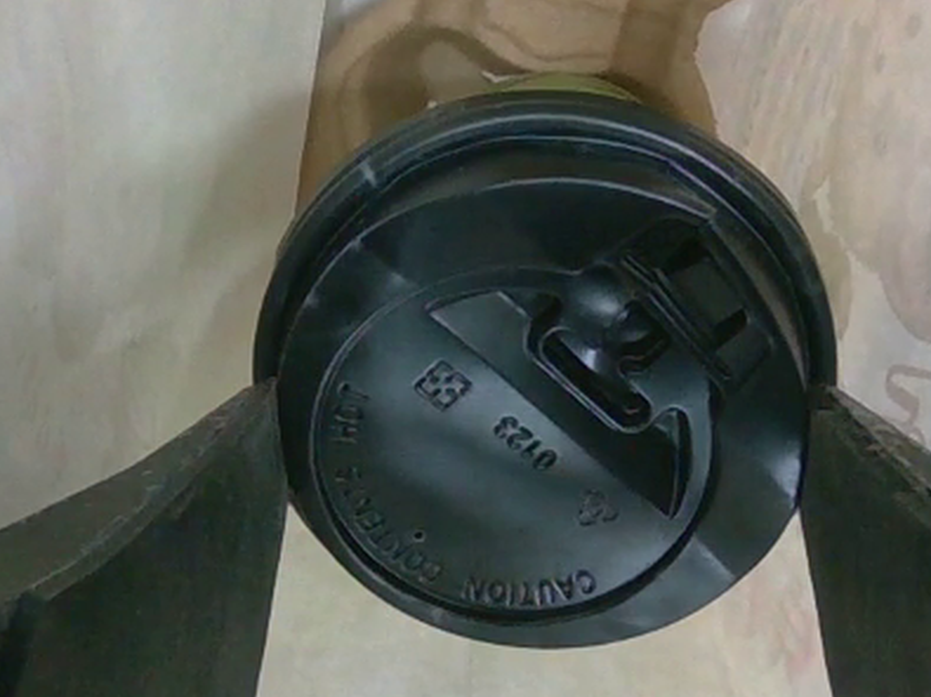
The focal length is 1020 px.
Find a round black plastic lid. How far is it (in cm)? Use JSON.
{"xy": [543, 337], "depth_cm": 13.9}
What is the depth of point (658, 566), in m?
0.150
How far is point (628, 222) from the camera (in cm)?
13.2
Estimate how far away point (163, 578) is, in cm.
9.6
